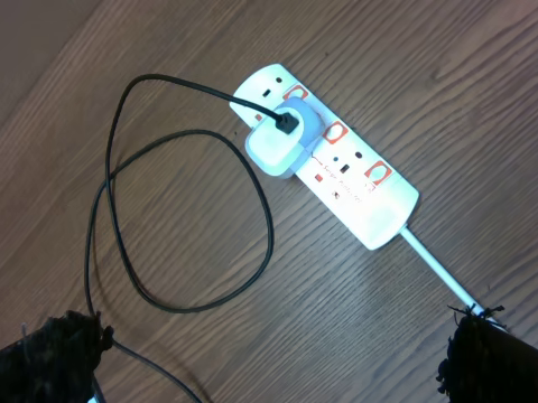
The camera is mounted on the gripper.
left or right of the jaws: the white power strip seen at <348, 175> right
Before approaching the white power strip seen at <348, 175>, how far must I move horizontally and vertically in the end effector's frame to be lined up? right 5.9 cm / down 4.3 cm
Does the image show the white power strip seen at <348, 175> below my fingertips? no
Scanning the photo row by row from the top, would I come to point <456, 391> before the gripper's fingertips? no
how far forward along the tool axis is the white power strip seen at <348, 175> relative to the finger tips around 23.0 cm
